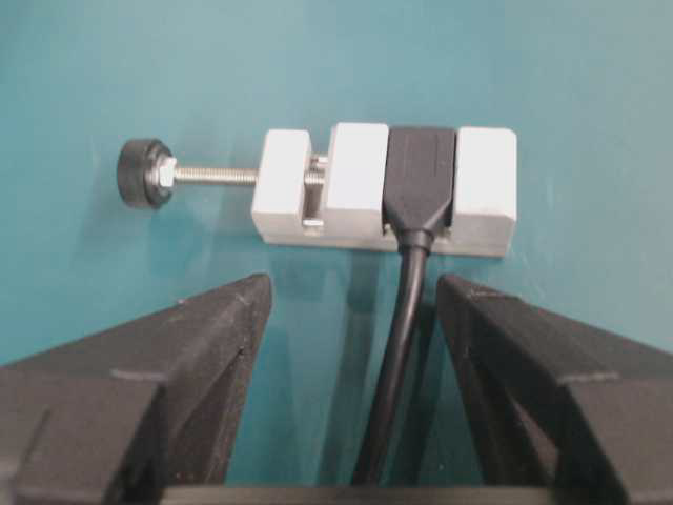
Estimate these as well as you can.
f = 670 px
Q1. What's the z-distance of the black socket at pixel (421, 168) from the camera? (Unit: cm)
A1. 14.5 cm.

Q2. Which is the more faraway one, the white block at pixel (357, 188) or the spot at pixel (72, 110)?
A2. The spot at pixel (72, 110).

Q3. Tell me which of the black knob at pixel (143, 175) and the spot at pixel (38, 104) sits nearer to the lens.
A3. The black knob at pixel (143, 175).

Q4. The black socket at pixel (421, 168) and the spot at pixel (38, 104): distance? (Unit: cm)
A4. 12.1 cm.

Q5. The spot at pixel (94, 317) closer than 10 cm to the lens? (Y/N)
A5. N.

